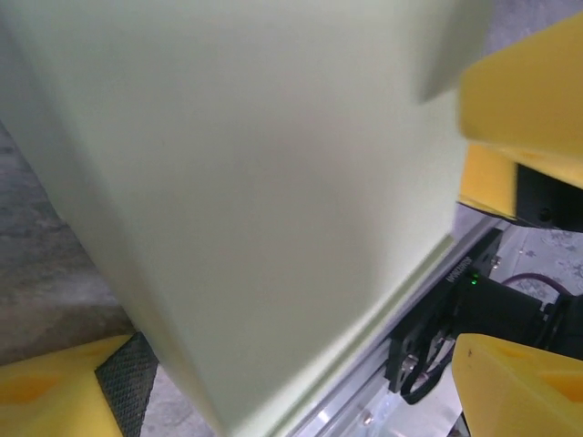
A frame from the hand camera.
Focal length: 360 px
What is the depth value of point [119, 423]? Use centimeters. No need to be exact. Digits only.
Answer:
8
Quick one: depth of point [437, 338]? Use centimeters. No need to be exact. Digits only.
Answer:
30
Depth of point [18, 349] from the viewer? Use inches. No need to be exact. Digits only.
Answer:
3
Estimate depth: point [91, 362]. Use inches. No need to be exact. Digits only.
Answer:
3
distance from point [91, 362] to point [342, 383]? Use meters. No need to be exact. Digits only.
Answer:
0.18
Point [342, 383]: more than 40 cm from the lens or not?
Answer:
No.
